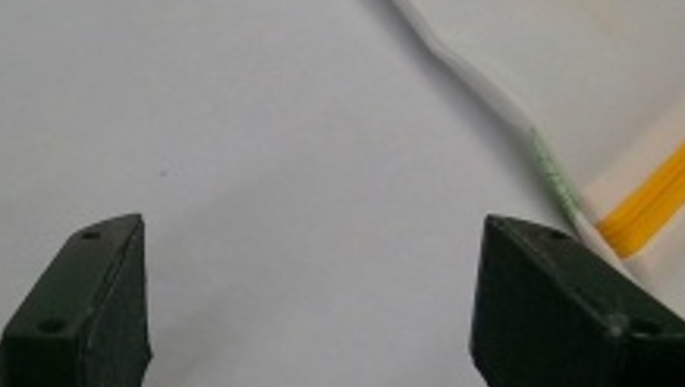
Q: Along the viewing direction, how far away is pixel [117, 108]?
A: 157 mm.
Q: closest to cam between pixel [582, 190] and pixel [105, 240]?
A: Pixel [105, 240].
Q: Where along the depth axis is pixel [397, 363], counting from the camera?
A: 156 mm.
Q: Which one is farther, camera-wise: pixel [26, 196] or pixel [510, 73]?
A: Pixel [510, 73].
